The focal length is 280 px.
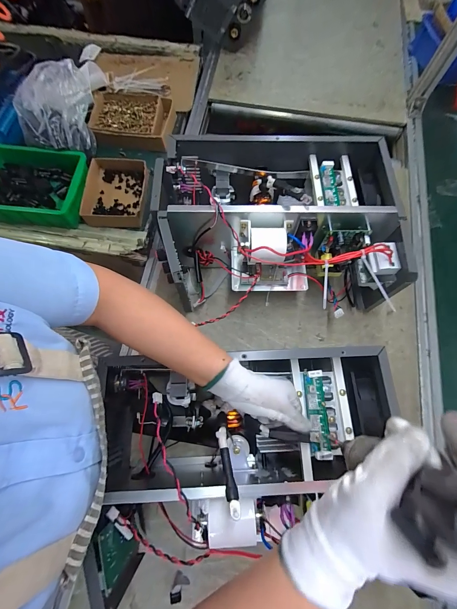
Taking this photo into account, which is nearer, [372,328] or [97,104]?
[372,328]

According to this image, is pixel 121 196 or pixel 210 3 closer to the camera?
pixel 121 196

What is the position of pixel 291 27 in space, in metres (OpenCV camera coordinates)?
(0.237, -1.042, 1.038)

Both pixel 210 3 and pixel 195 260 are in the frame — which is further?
pixel 210 3

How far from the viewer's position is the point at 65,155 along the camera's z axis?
2.231 feet

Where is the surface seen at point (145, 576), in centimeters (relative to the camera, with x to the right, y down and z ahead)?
(-14.4, 47.3, 47.8)

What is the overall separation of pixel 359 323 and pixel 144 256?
525mm

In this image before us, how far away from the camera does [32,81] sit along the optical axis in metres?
0.616

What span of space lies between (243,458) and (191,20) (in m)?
1.247

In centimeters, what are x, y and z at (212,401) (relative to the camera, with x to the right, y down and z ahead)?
(-3.3, 19.5, 55.2)

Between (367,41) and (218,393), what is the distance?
1.318m

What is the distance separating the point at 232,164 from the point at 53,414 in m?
0.545

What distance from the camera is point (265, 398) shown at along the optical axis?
1.138ft

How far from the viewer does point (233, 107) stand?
2.886 feet

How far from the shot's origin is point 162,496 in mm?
340

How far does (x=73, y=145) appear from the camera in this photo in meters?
0.674

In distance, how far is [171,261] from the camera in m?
0.457

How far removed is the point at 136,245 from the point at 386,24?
1203 mm

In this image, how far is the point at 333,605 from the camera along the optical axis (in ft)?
0.603

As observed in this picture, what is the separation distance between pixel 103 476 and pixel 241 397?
0.165 m

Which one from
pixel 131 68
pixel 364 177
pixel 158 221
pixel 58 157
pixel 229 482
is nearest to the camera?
pixel 229 482

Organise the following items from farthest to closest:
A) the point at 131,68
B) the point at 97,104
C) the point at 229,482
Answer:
1. the point at 131,68
2. the point at 97,104
3. the point at 229,482

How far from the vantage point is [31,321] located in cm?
23.9
